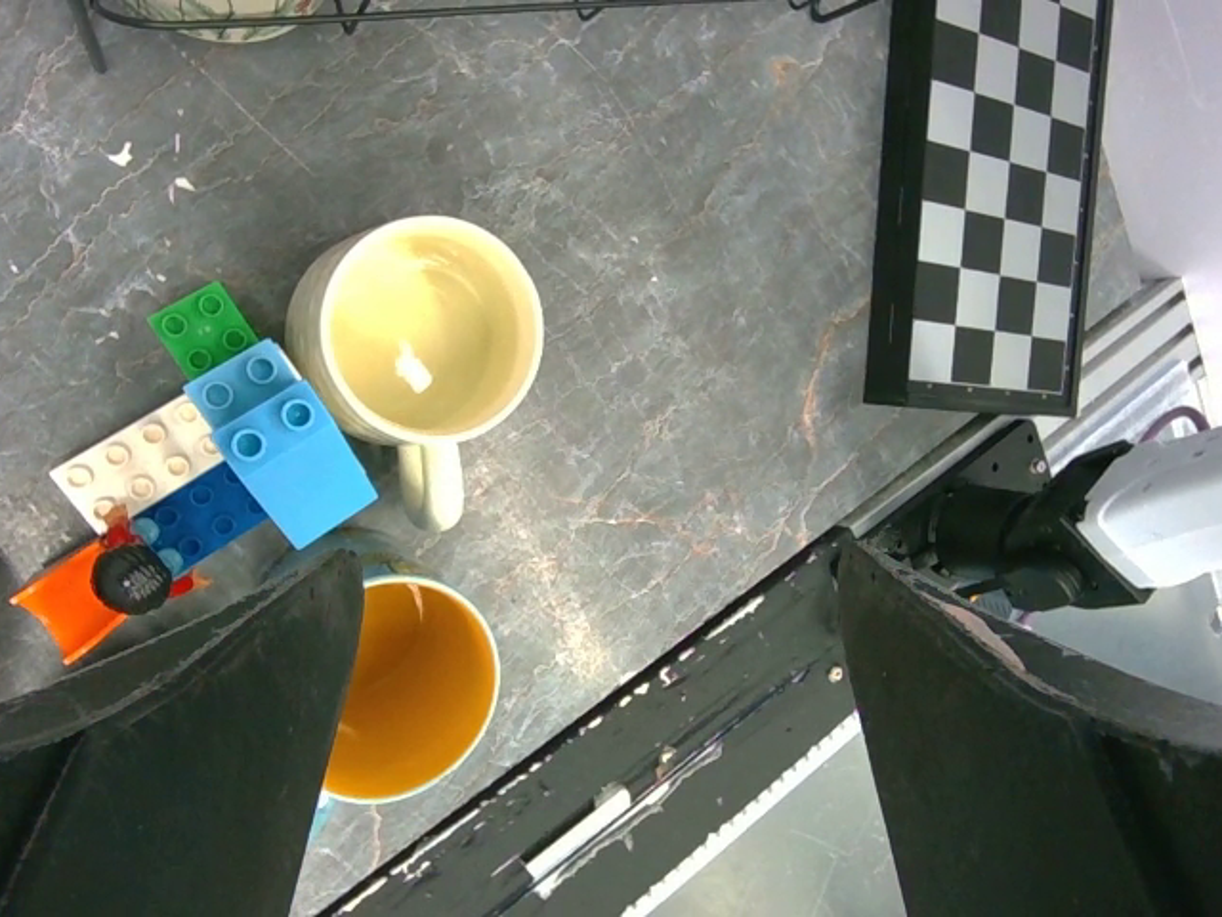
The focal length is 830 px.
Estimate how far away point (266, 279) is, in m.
0.376
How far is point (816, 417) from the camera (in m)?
0.517
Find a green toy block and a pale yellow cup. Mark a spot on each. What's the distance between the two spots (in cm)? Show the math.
Green toy block: at (203, 329), depth: about 33.2 cm
Pale yellow cup: at (417, 310), depth: about 40.2 cm
Gap in the image plane: about 7.4 cm
Depth gap = 40.2 - 33.2 = 7.0 cm
Total distance = sqrt(gap in the image plane^2 + depth gap^2) = sqrt(7.4^2 + 7.0^2) = 10.2 cm
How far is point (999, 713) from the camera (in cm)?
8.7
